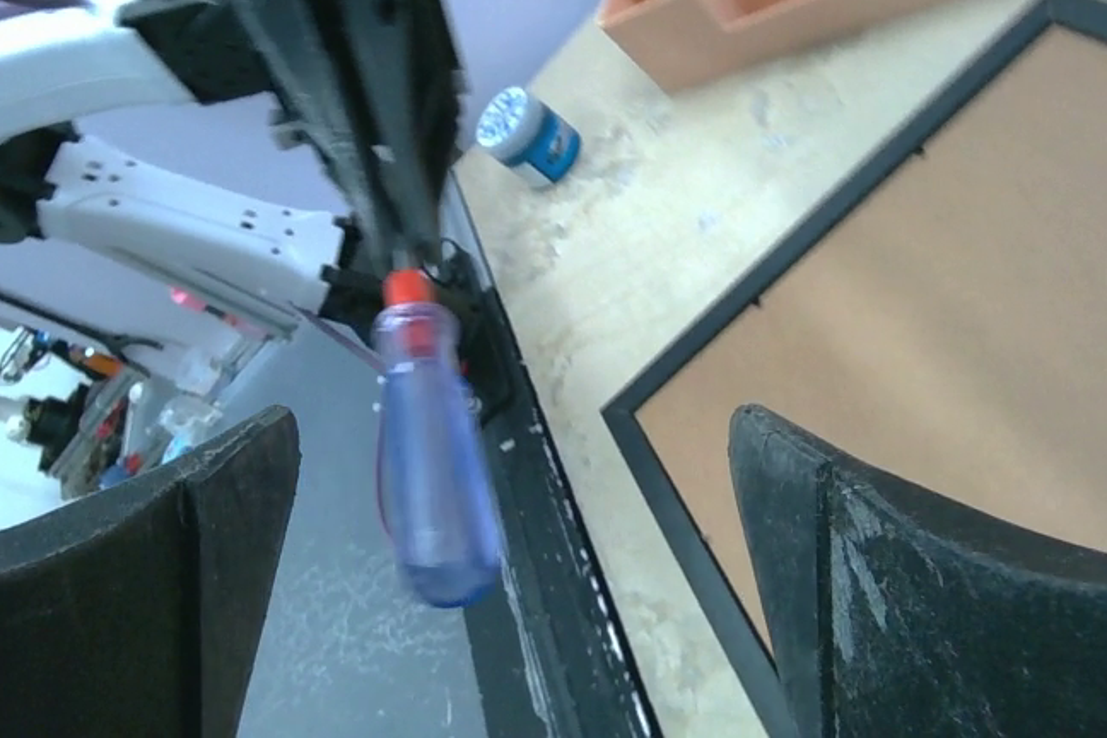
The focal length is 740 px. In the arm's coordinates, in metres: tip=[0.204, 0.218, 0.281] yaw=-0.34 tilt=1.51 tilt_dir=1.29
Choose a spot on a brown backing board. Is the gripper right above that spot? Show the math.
Brown backing board: pixel (995, 292)
Spot straight below the gripper: (975, 625)
Gap right in the image ≈ 0.054 m
Gap up in the image ≈ 0.142 m
Image right, in the arm's axes = (cos(yaw), sin(yaw)) = (cos(-0.34), sin(-0.34)) = (0.943, -0.333)
Image up, in the arm's axes = (-sin(yaw), cos(yaw)) = (0.333, 0.943)
Move = gap right × image right + gap up × image up = 0.054 × (0.943, -0.333) + 0.142 × (0.333, 0.943) = (0.098, 0.116) m
Goal = tip + move = (0.204, 0.218) + (0.098, 0.116) = (0.302, 0.334) m
Length of the move = √(0.098² + 0.116²) = 0.152 m
Lined up (within 0.02 m)? 0.152 ≥ 0.02, so no
